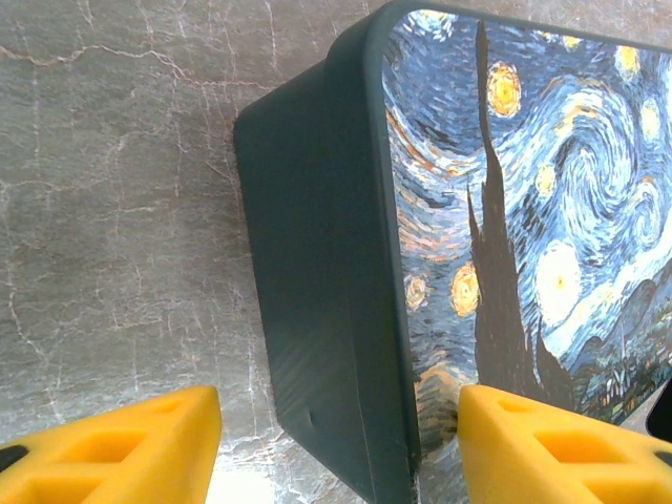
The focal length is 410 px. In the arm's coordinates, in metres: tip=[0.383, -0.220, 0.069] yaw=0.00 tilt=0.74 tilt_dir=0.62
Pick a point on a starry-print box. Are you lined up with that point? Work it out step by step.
Starry-print box: pixel (456, 184)
Where the gripper would land, going straight down: (235, 348)
Error right in the image ≈ 0.020 m
Error up in the image ≈ 0.050 m
Image right, in the arm's axes = (cos(yaw), sin(yaw)) = (cos(0.00), sin(0.00)) = (1.000, 0.000)
Image up, in the arm's axes = (-sin(yaw), cos(yaw)) = (0.000, 1.000)
Move = error right × image right + error up × image up = 0.020 × (1.000, 0.000) + 0.050 × (0.000, 1.000) = (0.020, 0.050) m
New position = tip + move = (0.383, -0.220) + (0.020, 0.050) = (0.403, -0.170) m
Length of the move = √(0.020² + 0.050²) = 0.054 m
Lined up (within 0.02 m)? 0.054 ≥ 0.02, so no
